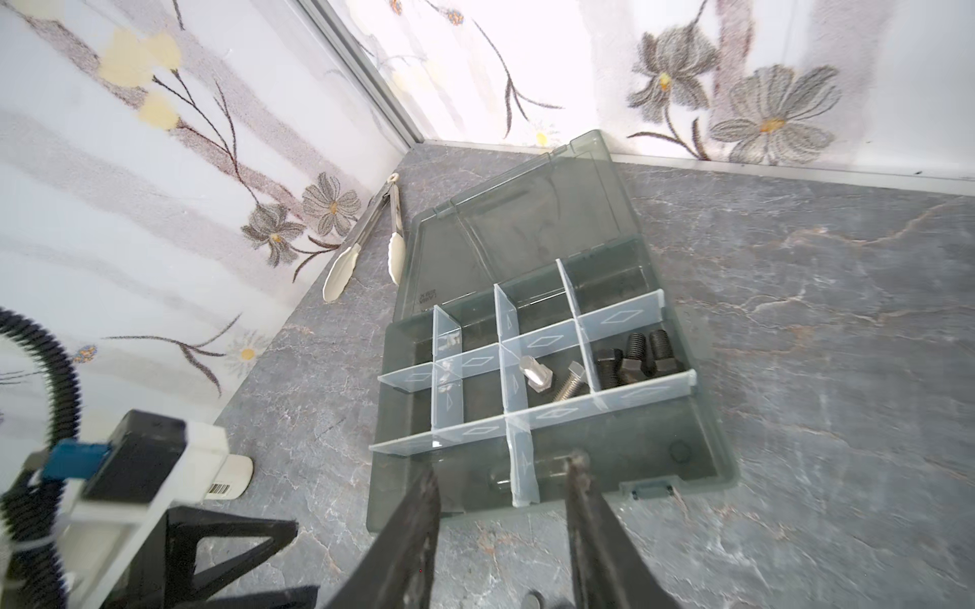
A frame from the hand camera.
Q: Looking across the image horizontally, which side of the black screw located at (607, 356) are the gripper fingers on?
A. left
B. right
A: A
Q: To keep away from the silver screw located at (574, 383), should the gripper head left or head right?
A. right
B. left
A: B
